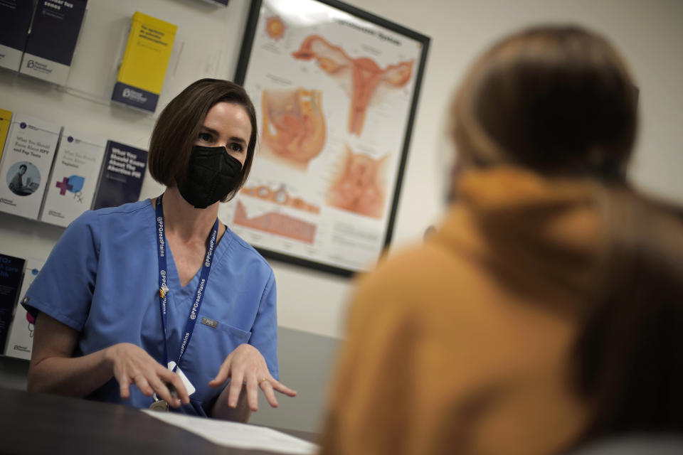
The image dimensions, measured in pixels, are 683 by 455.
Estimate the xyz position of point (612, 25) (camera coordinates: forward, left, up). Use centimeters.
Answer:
(268, -126, 95)

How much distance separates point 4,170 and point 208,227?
27.0 inches

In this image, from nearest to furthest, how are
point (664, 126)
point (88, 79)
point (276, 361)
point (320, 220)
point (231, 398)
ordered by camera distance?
point (231, 398) < point (276, 361) < point (88, 79) < point (320, 220) < point (664, 126)

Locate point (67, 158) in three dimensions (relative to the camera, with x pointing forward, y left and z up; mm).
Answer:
(1790, 854, 214)

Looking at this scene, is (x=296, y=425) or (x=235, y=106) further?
(x=296, y=425)

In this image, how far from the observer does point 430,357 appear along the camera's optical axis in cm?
47

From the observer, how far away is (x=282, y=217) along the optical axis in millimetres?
2084

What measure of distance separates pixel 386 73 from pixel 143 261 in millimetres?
1288

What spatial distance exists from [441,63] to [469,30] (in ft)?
0.66

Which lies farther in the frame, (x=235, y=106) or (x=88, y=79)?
(x=88, y=79)

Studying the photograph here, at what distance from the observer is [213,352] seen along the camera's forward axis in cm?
141

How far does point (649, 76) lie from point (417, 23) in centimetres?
125

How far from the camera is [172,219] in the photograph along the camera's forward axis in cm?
151

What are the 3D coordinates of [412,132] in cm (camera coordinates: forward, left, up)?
(232, -29, 38)

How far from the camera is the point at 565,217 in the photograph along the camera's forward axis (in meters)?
0.45

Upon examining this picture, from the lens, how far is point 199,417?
45.1 inches

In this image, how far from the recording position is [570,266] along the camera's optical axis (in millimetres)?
453

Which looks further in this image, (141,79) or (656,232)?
(141,79)

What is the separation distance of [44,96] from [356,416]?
169 cm

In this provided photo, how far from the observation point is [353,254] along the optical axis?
221 centimetres

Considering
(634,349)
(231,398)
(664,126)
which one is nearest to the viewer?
(634,349)

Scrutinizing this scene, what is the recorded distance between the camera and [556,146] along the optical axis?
521 mm

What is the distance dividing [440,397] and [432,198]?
6.40 feet
